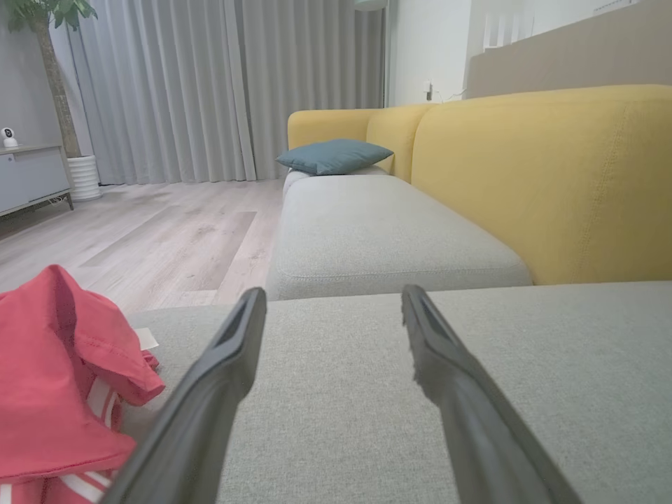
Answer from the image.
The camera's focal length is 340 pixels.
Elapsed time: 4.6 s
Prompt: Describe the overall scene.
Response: A gripper with two dark fingers is held over a grey sofa seat with a red piece of clothing at the left. The sofa has a yellow backrest and a blue-green cushion at the far end. Behind it are a wood-look floor, long grey curtains and a potted plant.

Prompt: Quick one: the spot at pixel (178, 54) or the spot at pixel (339, 117), which is farther out from the camera?
Response: The spot at pixel (178, 54).

Prompt: From this vantage point, how far off is the garment at pixel (3, 392)?
Response: Around 0.7 ft.

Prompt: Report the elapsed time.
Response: The elapsed time is 4.6 s.

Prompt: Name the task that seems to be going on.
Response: Handling clothing on a sofa.

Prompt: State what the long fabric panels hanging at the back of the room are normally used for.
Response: They are curtains, normally used to block light and give privacy at a window.

Prompt: How far from the camera would you say the spot at pixel (423, 40) is?
Response: Around 7.6 ft.

Prompt: How far is the garment at pixel (3, 392) from the spot at pixel (352, 323)?
Response: Around 1.1 ft.

